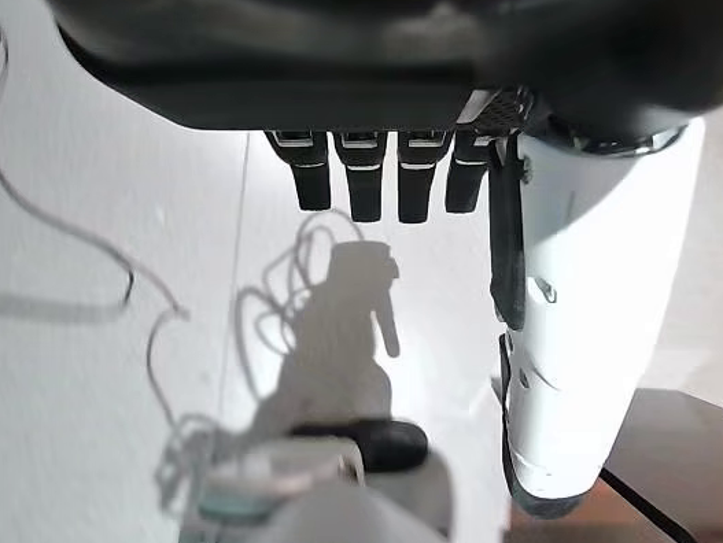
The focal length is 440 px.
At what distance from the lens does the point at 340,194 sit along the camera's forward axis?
56.8cm

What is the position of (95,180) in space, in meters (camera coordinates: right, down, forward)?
(-0.318, -0.110, 0.551)

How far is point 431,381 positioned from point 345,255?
0.614 feet

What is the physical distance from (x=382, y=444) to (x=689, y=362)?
1.370 feet

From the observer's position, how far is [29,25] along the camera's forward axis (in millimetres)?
575

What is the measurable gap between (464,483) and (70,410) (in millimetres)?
444

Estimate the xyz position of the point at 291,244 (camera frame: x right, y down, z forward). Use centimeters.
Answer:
(-8.6, -3.3, 55.4)

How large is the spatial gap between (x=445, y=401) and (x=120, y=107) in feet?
1.779

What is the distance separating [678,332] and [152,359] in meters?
0.657

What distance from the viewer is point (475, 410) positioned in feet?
1.751

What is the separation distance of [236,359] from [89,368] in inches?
6.13

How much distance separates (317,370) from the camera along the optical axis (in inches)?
20.91

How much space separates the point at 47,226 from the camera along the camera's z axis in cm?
53.9

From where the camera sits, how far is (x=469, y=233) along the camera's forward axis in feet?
1.869

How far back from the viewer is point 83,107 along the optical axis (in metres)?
0.564

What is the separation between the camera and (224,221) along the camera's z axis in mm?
554

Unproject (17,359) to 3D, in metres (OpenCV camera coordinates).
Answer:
(-0.373, 0.095, 0.513)

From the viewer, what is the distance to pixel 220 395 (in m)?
0.521
